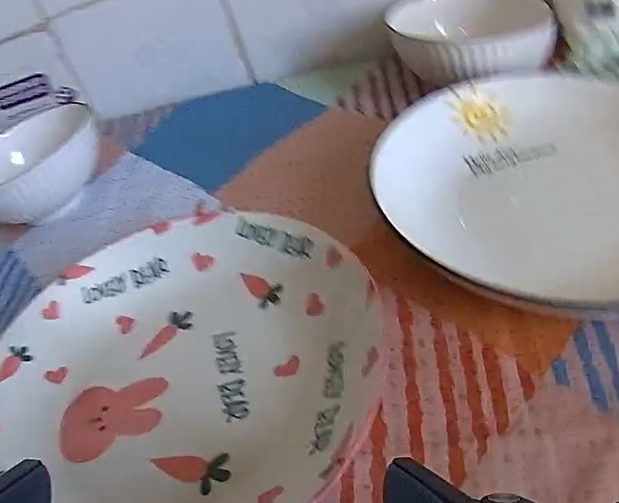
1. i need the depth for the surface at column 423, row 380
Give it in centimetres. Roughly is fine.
24 cm
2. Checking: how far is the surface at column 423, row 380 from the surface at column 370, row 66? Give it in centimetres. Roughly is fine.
32 cm
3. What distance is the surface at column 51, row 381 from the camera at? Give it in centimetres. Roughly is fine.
28 cm
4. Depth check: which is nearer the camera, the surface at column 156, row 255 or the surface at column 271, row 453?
the surface at column 271, row 453
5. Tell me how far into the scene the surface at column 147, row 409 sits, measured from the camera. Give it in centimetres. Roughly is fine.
26 cm
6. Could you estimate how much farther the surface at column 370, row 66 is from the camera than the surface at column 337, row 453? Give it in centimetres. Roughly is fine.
29 cm
